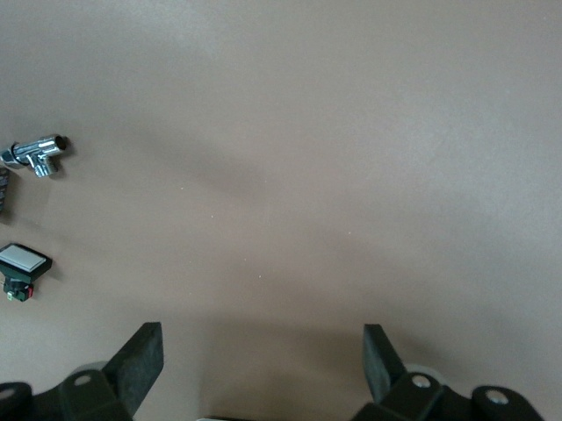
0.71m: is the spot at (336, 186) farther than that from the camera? No
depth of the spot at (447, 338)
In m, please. 0.390
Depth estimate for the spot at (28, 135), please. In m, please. 0.349
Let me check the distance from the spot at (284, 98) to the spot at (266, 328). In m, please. 0.257
